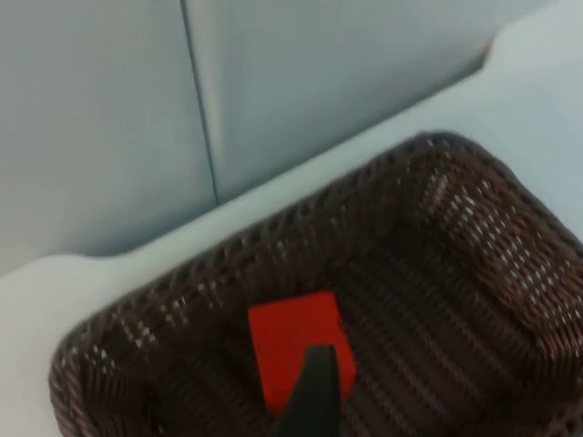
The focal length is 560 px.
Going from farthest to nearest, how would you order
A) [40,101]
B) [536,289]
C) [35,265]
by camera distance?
1. [35,265]
2. [536,289]
3. [40,101]

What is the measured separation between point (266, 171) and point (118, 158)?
145 millimetres

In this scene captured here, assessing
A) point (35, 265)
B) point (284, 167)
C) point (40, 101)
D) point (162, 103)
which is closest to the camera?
point (40, 101)

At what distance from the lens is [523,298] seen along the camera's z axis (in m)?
0.36

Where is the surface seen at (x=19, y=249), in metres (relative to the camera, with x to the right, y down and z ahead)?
(-0.176, 0.013, 0.360)

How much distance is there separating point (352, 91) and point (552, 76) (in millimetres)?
177

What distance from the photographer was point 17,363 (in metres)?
0.35

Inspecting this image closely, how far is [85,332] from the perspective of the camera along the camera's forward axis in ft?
0.96

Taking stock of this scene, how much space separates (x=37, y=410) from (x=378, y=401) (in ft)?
0.67

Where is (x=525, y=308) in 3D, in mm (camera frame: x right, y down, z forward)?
(146, 50, 357)

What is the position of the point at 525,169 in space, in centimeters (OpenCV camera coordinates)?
(17.7, -4.6, 43.4)

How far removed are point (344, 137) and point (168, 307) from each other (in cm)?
24.8

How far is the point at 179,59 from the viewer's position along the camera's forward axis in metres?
0.30

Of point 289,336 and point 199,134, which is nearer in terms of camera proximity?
point 289,336

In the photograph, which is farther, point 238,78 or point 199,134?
point 199,134

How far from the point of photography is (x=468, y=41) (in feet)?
1.59

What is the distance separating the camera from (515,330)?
358 mm

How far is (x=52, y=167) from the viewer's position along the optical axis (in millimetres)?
314

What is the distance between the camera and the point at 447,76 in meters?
0.51

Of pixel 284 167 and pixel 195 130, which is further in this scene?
pixel 284 167

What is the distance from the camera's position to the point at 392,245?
1.253ft

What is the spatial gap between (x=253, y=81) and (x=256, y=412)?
0.667 feet

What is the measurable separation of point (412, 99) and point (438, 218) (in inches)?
6.56
